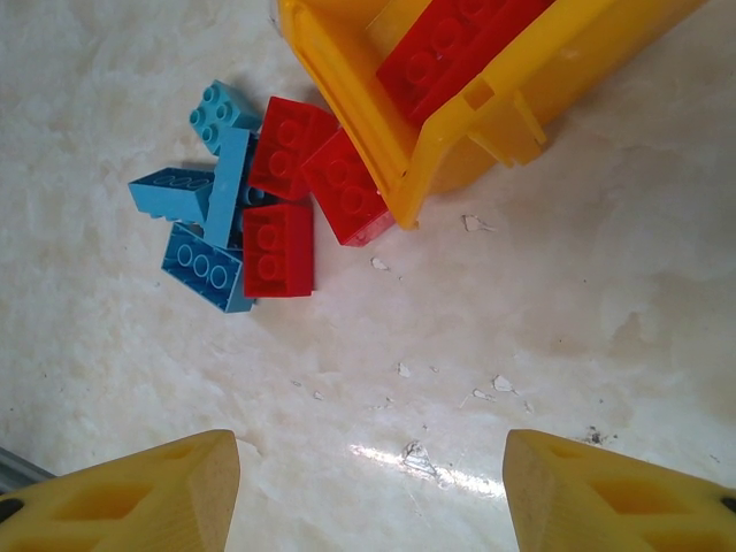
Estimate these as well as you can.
(1) Do you know how far the fingertips are from the red lego seen at [297, 129]? [centimeters] Roughly is fine. Return JSON.
Solution: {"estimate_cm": 18}
(2) Do you know how far the fingertips are from the blue brick seen at [223, 108]? [centimeters] Roughly is fine. Return JSON.
Solution: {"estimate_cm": 23}
